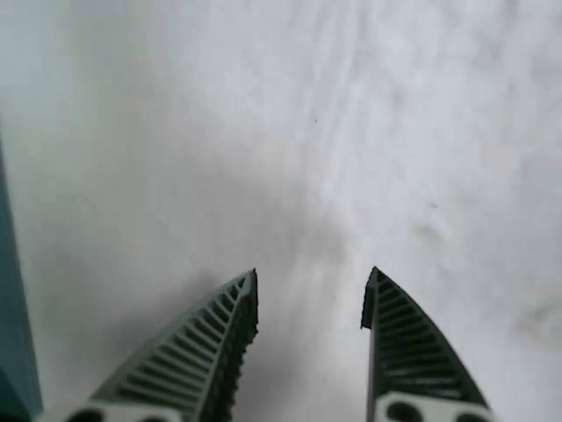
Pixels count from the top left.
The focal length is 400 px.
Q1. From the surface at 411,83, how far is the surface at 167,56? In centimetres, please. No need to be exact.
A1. 7cm

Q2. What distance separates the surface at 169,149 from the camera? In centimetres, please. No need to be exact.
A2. 13cm

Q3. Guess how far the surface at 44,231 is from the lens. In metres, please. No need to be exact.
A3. 0.14m

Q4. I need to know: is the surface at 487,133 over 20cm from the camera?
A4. no

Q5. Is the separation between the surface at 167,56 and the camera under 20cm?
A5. yes

